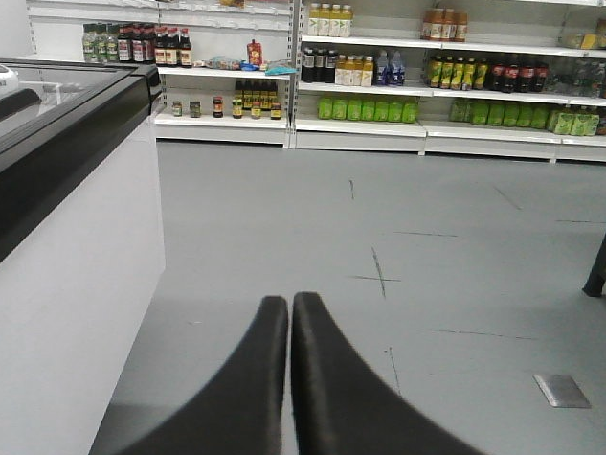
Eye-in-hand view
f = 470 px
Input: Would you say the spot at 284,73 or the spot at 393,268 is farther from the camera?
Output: spot at 284,73
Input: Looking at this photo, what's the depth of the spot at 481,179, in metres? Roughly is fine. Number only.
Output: 2.9
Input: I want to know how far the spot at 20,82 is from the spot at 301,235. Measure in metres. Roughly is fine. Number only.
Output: 1.4
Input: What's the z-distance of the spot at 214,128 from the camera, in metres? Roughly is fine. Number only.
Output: 3.2
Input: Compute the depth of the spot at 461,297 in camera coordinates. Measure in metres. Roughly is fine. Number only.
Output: 1.8
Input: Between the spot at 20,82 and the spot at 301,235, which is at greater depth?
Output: spot at 301,235
